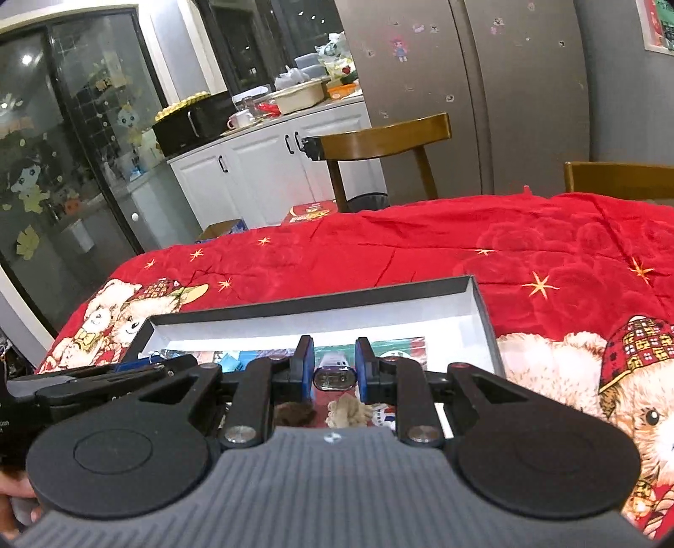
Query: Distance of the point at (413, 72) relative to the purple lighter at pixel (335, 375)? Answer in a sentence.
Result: The straight-line distance between the purple lighter at pixel (335, 375) and the point at (413, 72) is 3.8 ft.
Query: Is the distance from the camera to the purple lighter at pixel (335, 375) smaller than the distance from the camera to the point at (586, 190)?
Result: yes
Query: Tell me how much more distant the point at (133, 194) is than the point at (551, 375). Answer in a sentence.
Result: The camera's distance to the point at (133, 194) is greater than its distance to the point at (551, 375) by 5.0 ft.
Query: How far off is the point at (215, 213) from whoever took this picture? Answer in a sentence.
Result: Relative to the camera, the point at (215, 213) sits at a depth of 6.5 ft.
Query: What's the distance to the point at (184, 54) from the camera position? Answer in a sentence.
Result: The camera depth at the point at (184, 54) is 5.5 ft.
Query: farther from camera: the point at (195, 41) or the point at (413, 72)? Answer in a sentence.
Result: As for the point at (195, 41) and the point at (413, 72), the farther away is the point at (195, 41).
